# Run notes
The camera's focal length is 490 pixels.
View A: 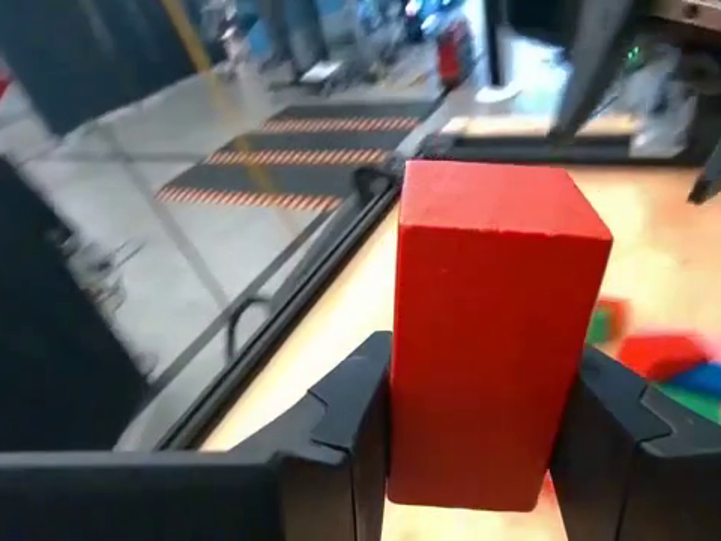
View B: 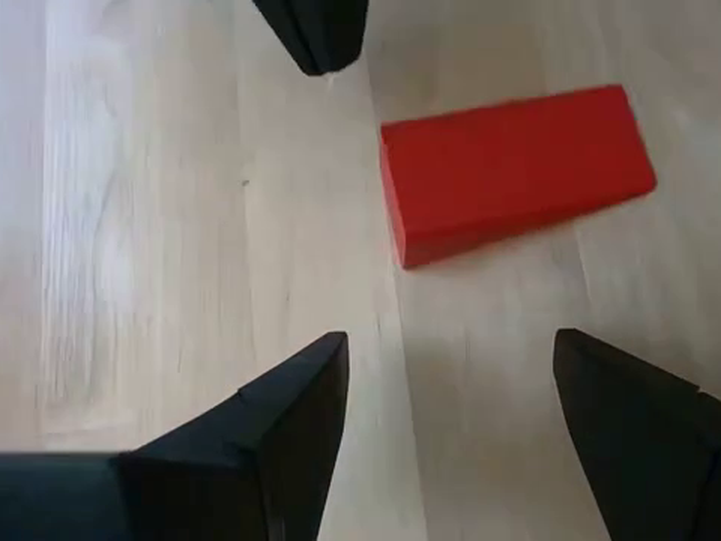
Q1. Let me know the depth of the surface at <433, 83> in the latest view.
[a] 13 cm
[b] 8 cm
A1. [a]

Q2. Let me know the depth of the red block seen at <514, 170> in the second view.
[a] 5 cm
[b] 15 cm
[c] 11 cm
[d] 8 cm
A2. [c]

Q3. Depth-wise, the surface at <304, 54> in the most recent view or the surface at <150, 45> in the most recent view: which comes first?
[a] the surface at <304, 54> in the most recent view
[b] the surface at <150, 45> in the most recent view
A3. [a]

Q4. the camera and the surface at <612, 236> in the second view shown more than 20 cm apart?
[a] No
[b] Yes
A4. [a]

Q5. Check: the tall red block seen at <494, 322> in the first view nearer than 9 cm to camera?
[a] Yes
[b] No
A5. [a]

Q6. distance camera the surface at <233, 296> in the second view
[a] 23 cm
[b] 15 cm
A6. [b]

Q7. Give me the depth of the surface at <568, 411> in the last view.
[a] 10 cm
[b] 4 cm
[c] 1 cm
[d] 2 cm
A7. [a]

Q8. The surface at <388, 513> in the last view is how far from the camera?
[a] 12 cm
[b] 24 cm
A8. [a]

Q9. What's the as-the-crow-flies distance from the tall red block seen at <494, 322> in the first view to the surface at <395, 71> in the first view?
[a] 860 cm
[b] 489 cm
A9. [b]

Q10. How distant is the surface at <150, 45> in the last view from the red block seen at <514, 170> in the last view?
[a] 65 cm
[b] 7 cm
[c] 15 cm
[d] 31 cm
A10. [c]

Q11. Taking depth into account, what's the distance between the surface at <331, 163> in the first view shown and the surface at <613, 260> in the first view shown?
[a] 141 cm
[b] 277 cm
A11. [b]

